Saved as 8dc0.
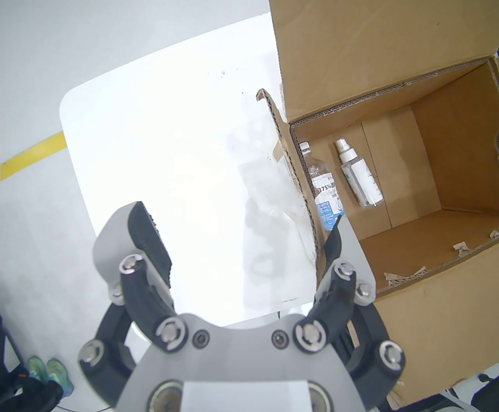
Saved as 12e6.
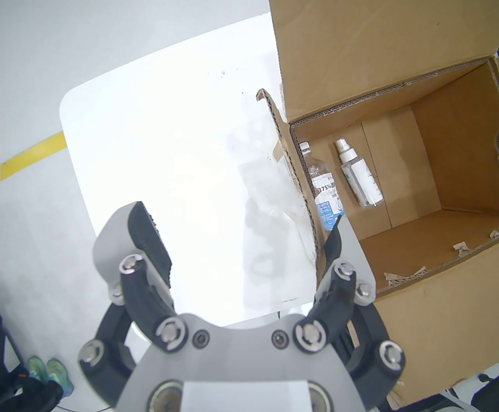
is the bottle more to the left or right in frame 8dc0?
right
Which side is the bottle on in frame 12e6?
right
